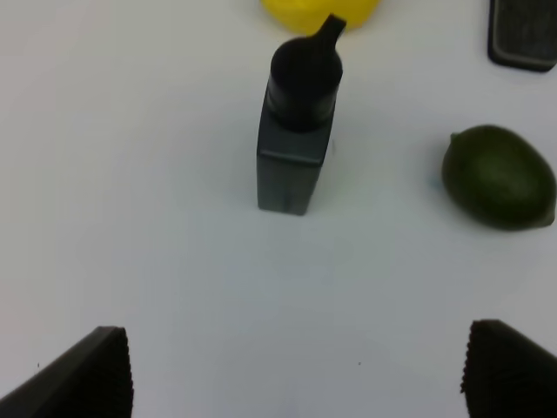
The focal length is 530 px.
<question>If you crop this photo from the top edge downward, is the green avocado the last of the two to be cut away, compared with the lemon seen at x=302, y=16?</question>
<answer>Yes.</answer>
<question>Would the green avocado be cut away before the middle if you cropped the photo bit by bit from its left side?</question>
<answer>No.</answer>
<question>If you cut the photo in half but wanted to keep the grey-black eraser block seen at x=523, y=25, which half would you keep, right or left?</question>
<answer>Right.</answer>
<question>To move the view from the grey-black eraser block seen at x=523, y=25 over to the lemon, should the camera pan right or left?</question>
<answer>Left.</answer>
<question>If a robot asked for the rightmost of the lemon and the green avocado picked the lemon, did it make a mistake?</question>
<answer>Yes.</answer>
